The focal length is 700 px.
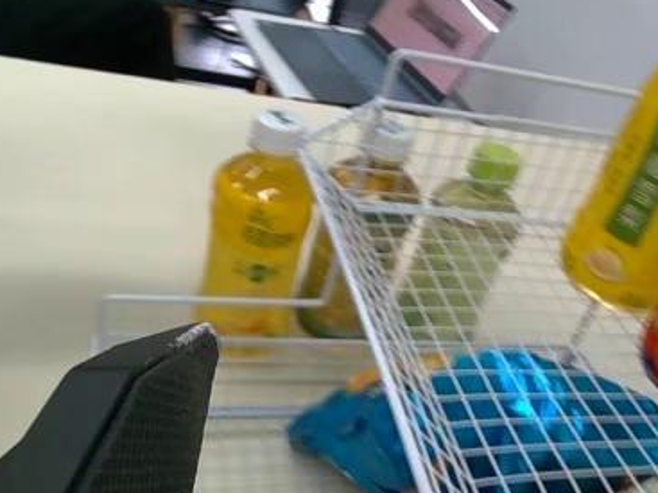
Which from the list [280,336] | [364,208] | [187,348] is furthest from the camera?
[280,336]

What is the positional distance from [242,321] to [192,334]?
325 millimetres

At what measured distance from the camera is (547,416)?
1.008 ft

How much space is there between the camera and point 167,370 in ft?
0.27

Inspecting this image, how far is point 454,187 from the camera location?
0.42m

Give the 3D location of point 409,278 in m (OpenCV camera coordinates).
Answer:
(0.050, 0.020, 0.433)

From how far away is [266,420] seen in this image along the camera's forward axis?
0.40 m

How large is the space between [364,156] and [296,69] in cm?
91.0

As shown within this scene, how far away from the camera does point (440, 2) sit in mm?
1253

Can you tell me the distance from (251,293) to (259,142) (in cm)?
8.6

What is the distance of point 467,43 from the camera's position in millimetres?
1177

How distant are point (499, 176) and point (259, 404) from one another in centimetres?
19.3

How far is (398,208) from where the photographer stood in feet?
1.11

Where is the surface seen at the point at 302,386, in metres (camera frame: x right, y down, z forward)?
(-0.015, 0.084, 0.424)

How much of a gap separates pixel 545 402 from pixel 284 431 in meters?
0.15

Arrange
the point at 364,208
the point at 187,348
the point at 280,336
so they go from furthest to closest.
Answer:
the point at 280,336, the point at 364,208, the point at 187,348

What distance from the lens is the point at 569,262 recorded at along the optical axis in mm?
310

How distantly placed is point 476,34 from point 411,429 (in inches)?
42.65

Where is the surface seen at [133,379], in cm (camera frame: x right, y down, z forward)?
(-2.1, 1.4, 7.7)

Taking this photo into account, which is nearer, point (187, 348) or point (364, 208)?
point (187, 348)

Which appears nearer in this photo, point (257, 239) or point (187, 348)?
point (187, 348)

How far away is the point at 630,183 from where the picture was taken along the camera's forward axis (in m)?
0.28
